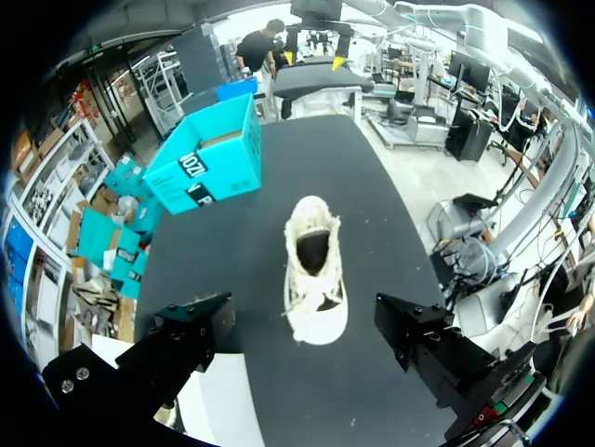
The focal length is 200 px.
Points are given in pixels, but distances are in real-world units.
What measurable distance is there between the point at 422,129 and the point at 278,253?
1.98m

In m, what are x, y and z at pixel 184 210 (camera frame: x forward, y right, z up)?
(0.481, -0.334, 0.052)

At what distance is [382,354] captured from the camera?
0.26 metres

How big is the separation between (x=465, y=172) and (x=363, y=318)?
84.64 inches

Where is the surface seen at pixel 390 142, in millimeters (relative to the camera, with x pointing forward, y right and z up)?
(1680, 872, 858)

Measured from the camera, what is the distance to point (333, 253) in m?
0.27

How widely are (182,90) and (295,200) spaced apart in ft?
13.81

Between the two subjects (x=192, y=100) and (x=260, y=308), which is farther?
(x=192, y=100)

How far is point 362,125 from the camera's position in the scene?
2055 millimetres

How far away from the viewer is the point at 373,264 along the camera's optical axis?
1.142ft

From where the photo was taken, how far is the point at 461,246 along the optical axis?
0.80 metres

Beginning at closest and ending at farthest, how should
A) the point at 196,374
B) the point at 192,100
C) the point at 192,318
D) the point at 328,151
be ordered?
the point at 192,318
the point at 196,374
the point at 328,151
the point at 192,100

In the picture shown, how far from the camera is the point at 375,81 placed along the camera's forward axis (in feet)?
7.77

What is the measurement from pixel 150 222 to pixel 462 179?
9.515ft

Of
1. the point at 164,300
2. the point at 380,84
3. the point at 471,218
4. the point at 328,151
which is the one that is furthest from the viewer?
the point at 380,84

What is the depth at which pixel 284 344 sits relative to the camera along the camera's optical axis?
28.4 cm

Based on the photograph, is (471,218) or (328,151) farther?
(471,218)

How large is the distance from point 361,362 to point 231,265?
0.30 metres

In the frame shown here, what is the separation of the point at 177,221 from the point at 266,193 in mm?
267

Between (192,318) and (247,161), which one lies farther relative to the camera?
(247,161)

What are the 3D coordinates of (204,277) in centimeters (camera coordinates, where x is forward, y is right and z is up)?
(36.7, -20.8, -10.0)

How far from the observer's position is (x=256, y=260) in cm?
37.9

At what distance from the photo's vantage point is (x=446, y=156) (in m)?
1.64
